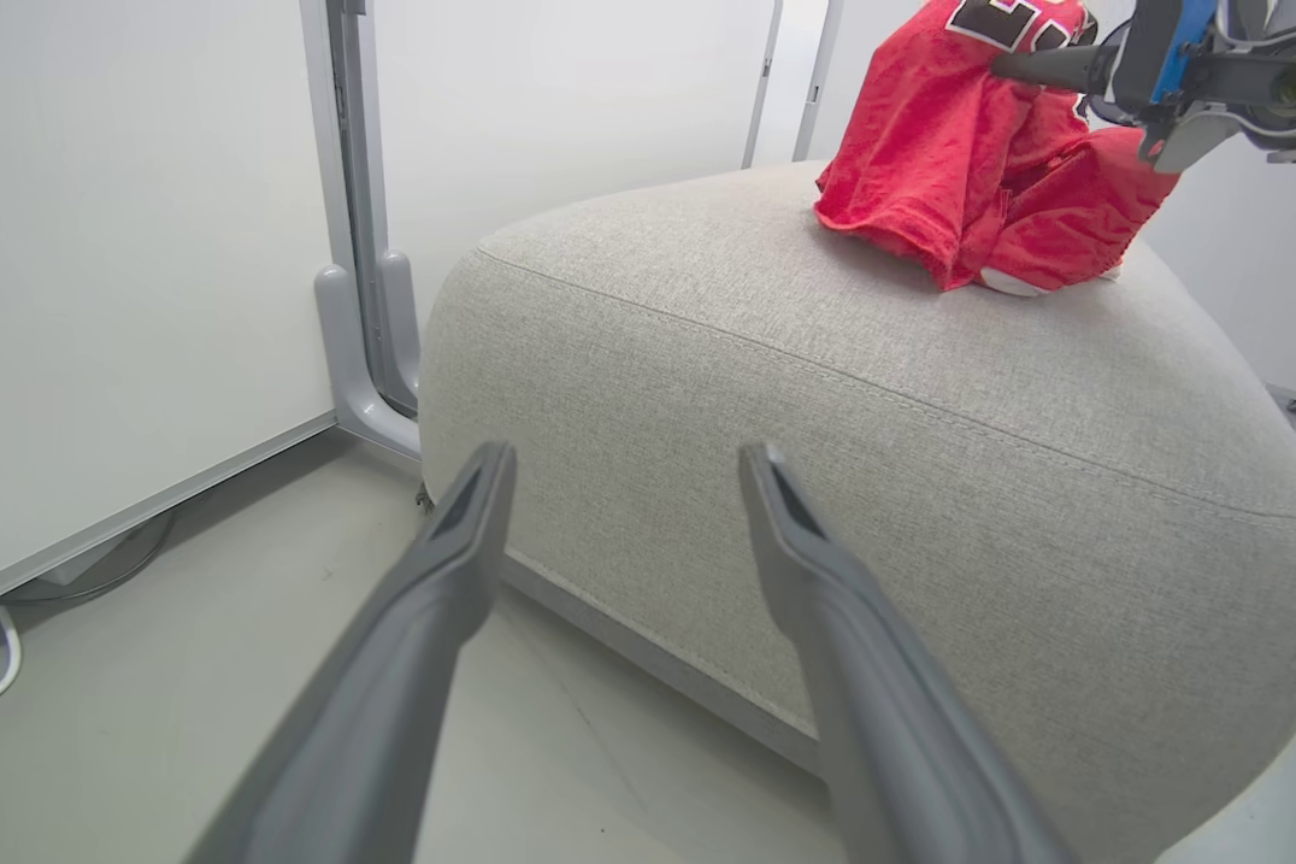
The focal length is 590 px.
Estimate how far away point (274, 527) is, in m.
0.61
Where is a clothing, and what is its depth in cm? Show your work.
Position in the image: (960, 156)
Endpoints: (868, 68), (1150, 218)
Size in the image = √((1150 − 868)² + (218 − 68)²) = 319 px
Real size ≈ 18.2 cm
Distance = focal length × real size ÷ size in the image = 590 × 18.2 ÷ 319 = 33.7 cm
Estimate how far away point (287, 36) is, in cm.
48.4
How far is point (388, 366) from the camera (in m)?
0.71
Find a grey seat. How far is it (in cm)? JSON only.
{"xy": [838, 399], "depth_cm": 29.2}
